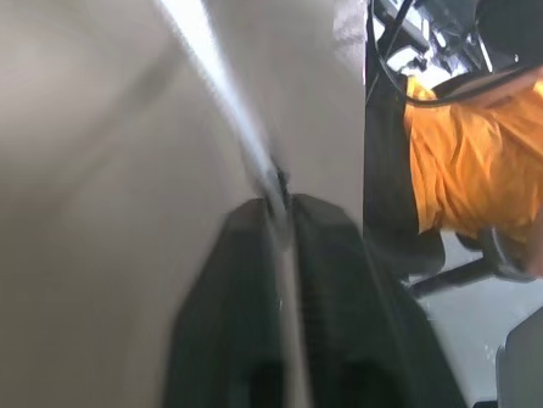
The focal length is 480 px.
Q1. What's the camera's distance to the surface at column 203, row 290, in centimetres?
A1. 7.0 centimetres

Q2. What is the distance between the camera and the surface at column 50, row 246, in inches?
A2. 3.7 inches

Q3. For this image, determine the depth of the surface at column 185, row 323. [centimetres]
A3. 6.8 centimetres

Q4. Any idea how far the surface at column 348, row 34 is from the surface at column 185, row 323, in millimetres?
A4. 233 millimetres

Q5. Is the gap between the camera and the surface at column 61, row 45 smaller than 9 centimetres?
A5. no

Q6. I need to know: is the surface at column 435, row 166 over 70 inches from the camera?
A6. no

